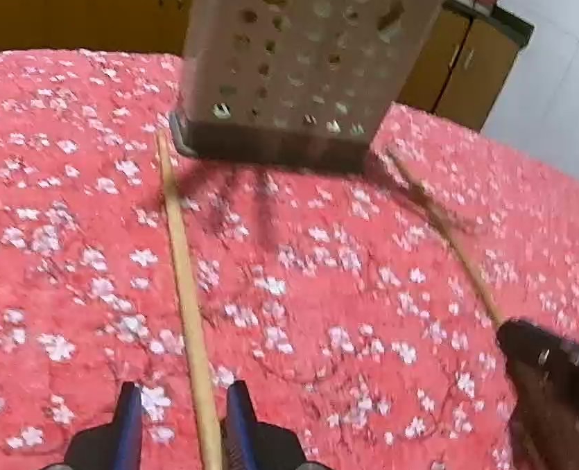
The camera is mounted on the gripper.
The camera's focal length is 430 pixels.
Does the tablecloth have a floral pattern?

Yes, it does

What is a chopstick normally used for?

It is normally used in a pair to pick up food.

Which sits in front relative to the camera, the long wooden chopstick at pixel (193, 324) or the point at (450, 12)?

long wooden chopstick at pixel (193, 324)

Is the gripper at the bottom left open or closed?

Open

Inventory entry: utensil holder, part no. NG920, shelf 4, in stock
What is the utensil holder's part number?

NG920

